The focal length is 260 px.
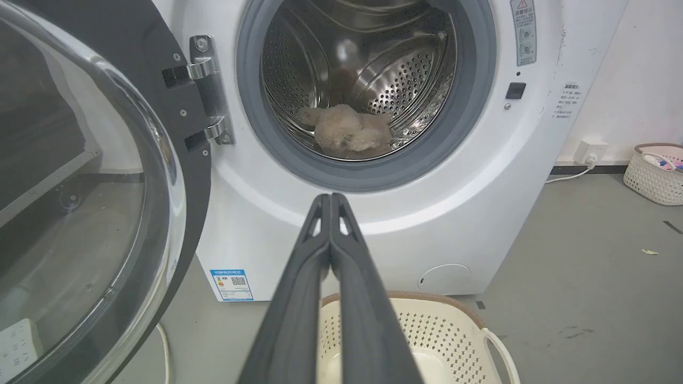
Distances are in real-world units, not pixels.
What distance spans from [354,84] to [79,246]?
2.080ft

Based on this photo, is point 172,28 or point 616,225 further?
point 616,225

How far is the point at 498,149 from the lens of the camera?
1.311 ft

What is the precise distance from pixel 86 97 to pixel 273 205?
0.292 m

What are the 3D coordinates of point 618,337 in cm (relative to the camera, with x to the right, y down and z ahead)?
(62.1, 33.6, 52.8)

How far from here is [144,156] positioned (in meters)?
0.213

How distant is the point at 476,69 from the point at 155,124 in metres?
0.364

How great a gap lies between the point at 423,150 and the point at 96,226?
1.410 ft

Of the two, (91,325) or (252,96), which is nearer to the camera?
(91,325)

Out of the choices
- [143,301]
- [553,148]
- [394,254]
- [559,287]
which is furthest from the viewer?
[559,287]

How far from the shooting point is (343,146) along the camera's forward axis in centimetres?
54.9

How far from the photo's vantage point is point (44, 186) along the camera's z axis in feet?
0.666

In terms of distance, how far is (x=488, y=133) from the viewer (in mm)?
388

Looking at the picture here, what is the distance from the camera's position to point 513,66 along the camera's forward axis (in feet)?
1.099

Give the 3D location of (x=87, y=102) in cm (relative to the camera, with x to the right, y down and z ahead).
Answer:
(-18.3, -6.2, 18.3)

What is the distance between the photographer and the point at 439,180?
0.433 meters

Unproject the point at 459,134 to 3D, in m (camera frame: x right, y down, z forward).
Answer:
(0.183, -0.078, 0.387)

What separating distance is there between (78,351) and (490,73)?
540 mm

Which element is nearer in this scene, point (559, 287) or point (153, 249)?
point (153, 249)

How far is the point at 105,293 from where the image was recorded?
0.835 feet

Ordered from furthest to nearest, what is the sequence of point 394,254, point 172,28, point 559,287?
point 559,287, point 394,254, point 172,28

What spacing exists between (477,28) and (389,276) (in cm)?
45.3

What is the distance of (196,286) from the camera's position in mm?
643
